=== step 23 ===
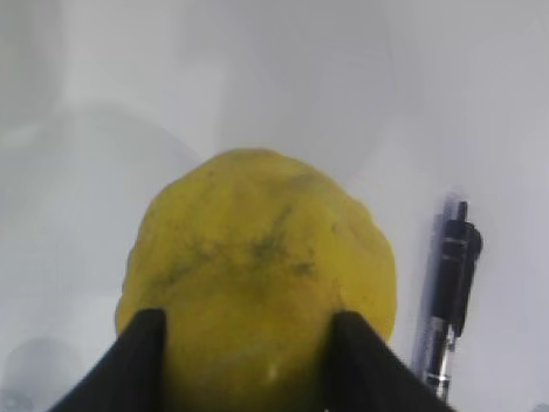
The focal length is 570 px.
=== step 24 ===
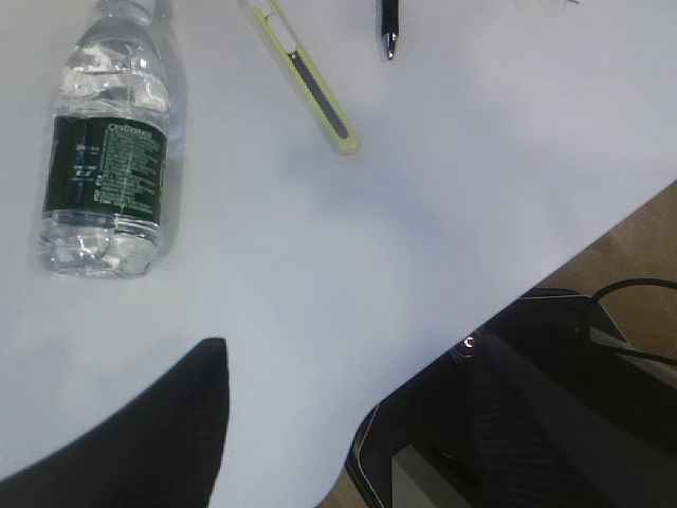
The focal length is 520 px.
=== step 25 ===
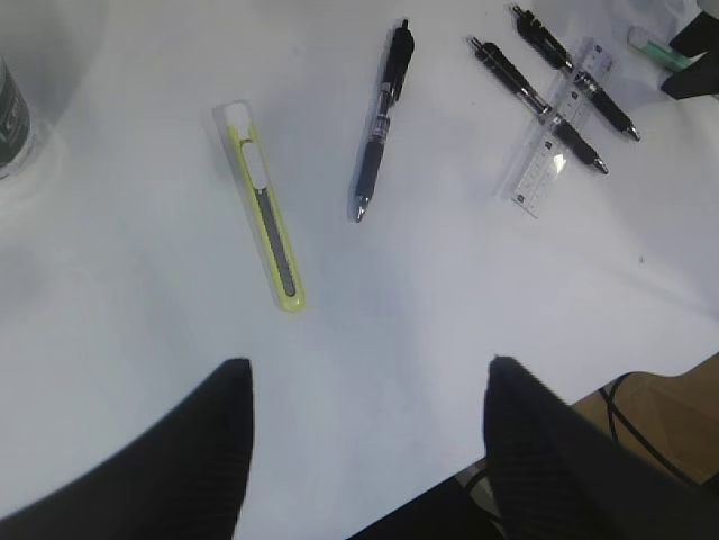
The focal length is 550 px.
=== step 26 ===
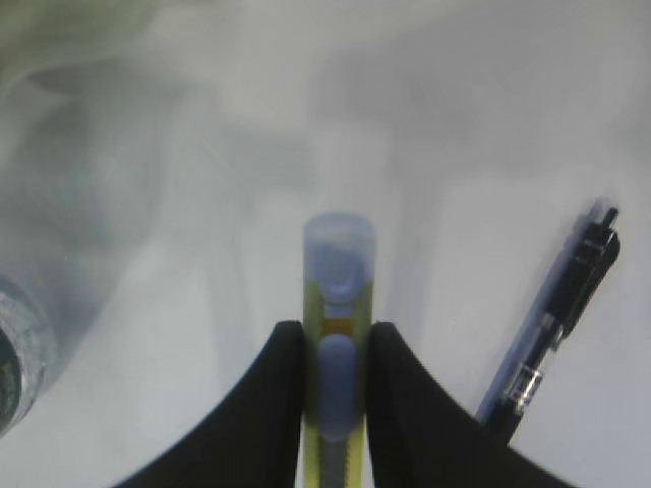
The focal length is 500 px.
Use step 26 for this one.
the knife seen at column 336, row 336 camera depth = 0.106m.
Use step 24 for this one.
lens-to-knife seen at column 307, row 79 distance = 0.342m.
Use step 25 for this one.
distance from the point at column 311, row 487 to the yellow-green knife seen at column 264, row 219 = 0.160m.
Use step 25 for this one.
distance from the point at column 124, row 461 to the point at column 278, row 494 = 0.263m.
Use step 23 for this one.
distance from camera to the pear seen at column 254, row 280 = 0.109m.
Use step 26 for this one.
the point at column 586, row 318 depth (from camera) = 0.220m.
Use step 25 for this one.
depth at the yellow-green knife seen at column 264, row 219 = 0.329m.
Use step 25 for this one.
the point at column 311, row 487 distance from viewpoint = 0.326m.
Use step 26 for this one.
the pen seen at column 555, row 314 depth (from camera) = 0.211m.
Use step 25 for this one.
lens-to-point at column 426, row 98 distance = 0.390m.
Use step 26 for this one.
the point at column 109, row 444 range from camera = 0.216m.
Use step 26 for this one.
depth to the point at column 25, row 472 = 0.216m.
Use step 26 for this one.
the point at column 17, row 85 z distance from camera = 0.200m.
